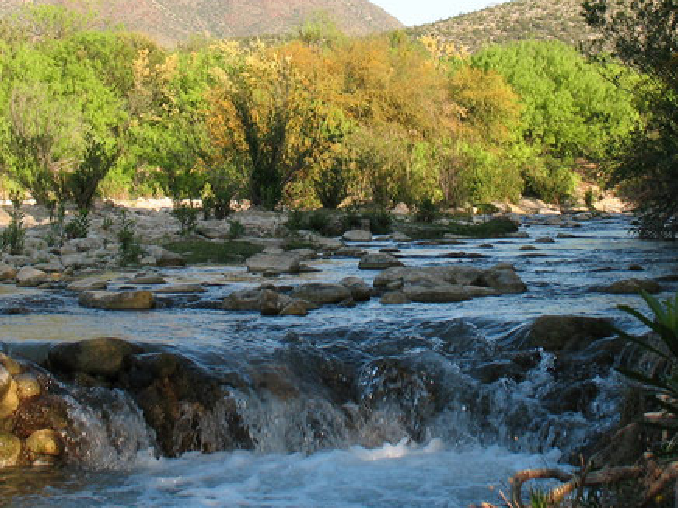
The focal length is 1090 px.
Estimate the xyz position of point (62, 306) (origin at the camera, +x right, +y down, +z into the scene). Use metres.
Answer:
(-2.62, 0.49, 10.41)

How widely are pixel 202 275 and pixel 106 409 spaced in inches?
217

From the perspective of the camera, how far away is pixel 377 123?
3359cm

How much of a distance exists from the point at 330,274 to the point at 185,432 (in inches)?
229

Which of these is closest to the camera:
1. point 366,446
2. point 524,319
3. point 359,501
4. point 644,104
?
point 359,501

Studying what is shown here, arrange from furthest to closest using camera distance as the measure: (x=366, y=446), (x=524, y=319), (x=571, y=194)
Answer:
(x=571, y=194) > (x=524, y=319) > (x=366, y=446)

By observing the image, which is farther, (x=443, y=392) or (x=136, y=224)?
(x=136, y=224)

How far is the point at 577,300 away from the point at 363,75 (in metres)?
26.0

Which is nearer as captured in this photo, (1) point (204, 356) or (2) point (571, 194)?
(1) point (204, 356)

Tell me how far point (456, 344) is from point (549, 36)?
52.2 m

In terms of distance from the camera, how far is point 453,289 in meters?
11.1

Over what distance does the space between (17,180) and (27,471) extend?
668 inches

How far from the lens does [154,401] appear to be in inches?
295

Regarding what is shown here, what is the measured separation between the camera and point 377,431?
7.75 meters

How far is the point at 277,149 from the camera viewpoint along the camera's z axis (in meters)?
21.4

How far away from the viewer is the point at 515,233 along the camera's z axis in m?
21.0

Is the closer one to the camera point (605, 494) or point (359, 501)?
point (605, 494)

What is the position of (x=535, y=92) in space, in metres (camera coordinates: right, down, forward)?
(8.13, -6.70, 44.52)

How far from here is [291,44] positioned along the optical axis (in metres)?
37.1

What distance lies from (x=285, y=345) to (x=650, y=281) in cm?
474

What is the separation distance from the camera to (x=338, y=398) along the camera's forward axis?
7.96 meters

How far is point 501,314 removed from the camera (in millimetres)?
9881

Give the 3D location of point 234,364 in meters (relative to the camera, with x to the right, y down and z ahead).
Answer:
(-0.76, 0.79, 8.02)
